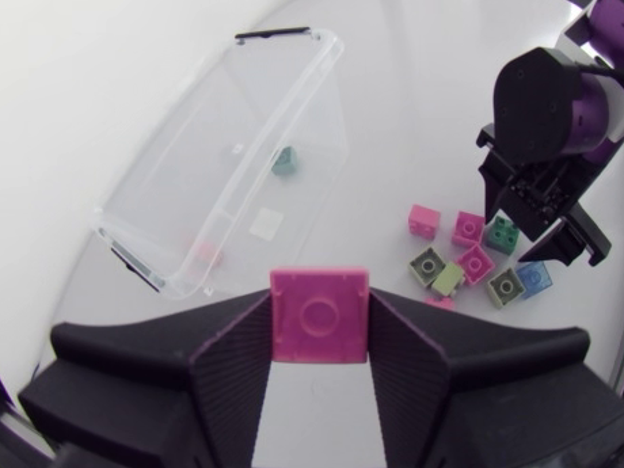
A string stretched from pixel column 497, row 270 to the red square plastic duplo brick @ column 320, row 315 would measure 276 millimetres.
Of the two, the red square plastic duplo brick @ column 320, row 315 and pixel column 115, row 261, the one nearest the camera is the red square plastic duplo brick @ column 320, row 315.
For pixel column 280, row 463 versus pixel column 472, row 158, the deeper object is pixel column 472, row 158.
From the lens, pixel column 155, row 27 is about 484 millimetres away.
From the viewpoint of this photo, pixel column 350, row 335 is 91 millimetres away.
For pixel column 497, row 270 versus pixel column 417, row 12, closer to the camera is pixel column 497, row 270.
